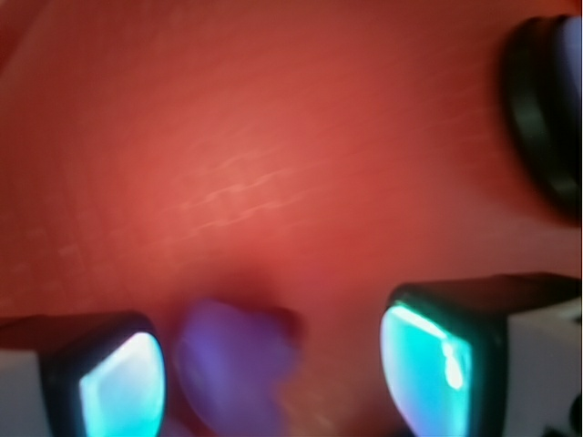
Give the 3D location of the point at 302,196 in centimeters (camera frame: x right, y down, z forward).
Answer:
(0.8, -0.8, 9.3)

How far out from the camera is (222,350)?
0.088 metres

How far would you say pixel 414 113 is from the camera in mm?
100

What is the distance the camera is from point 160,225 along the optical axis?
88 mm

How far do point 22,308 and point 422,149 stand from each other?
0.441ft

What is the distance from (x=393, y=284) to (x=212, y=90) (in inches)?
3.30

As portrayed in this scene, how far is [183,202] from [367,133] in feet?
0.205

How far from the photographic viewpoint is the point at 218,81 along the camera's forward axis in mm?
93

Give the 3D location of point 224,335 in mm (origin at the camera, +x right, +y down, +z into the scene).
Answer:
(-16, 33, 88)

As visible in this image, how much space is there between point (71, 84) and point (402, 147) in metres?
0.107

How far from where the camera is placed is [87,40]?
0.291 ft

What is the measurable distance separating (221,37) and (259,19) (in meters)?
0.014

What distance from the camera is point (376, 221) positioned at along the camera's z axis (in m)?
0.096

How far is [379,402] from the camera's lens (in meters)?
0.092

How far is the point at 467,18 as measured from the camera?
0.105 meters

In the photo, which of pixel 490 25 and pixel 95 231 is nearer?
pixel 95 231

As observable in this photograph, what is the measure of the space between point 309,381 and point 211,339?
0.032m

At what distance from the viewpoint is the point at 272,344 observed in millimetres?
90

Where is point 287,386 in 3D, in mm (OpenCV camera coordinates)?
(3, 50, 90)
